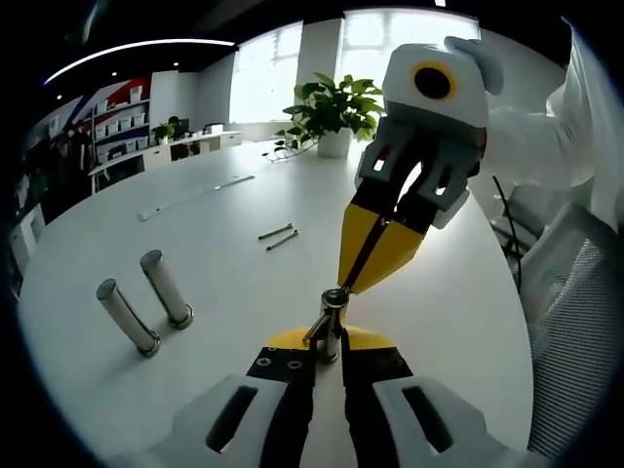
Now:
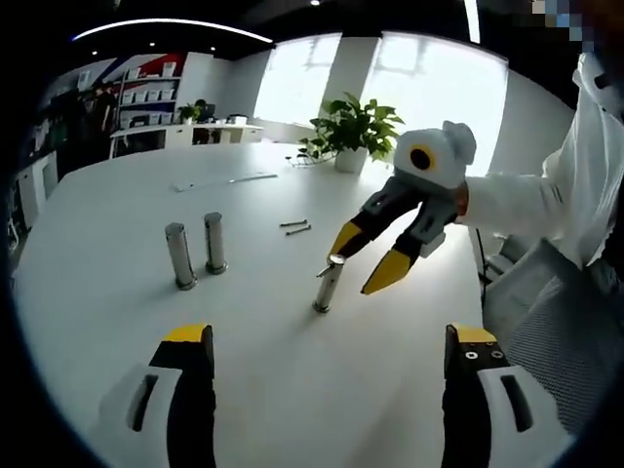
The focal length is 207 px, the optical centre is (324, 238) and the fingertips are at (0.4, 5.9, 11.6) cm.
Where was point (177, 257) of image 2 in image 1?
[122, 321]
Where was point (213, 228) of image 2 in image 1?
[154, 273]
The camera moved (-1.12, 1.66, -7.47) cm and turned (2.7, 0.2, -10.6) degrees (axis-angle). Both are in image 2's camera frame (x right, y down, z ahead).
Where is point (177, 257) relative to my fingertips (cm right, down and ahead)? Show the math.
In image 1: (122, 321)
Lens distortion: too large to triangulate
Depth by eye ≈ 15.2 cm
Right of the camera ≈ -13.4 cm
Down from the camera ≈ 1.7 cm
From the fingertips = (right, down, depth) − fingertips = (-13.4, 1.7, 15.2) − (0.4, 5.9, 11.6) = (-13.8, -4.2, 3.6) cm
Between the fingers? no
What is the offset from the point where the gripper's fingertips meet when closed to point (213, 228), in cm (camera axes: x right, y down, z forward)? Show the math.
In image 1: (154, 273)
Lens distortion: too large to triangulate
Depth by eye ≈ 17.5 cm
Right of the camera ≈ -10.6 cm
Down from the camera ≈ -0.9 cm
From the fingertips = (right, down, depth) − fingertips = (-10.6, -0.9, 17.5) − (0.4, 5.9, 11.6) = (-11.0, -6.8, 5.9) cm
Between the fingers? no
